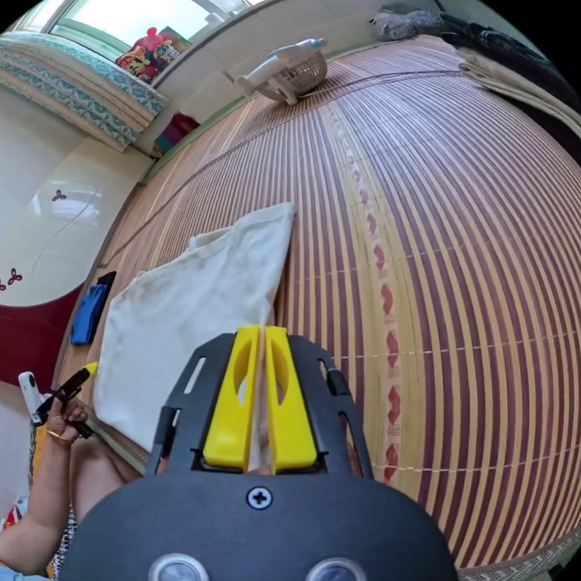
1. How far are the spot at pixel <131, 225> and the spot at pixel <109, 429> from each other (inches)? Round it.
55 in
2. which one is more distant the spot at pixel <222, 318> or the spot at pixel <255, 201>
The spot at pixel <255, 201>
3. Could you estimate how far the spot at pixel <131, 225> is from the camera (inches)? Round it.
51 in
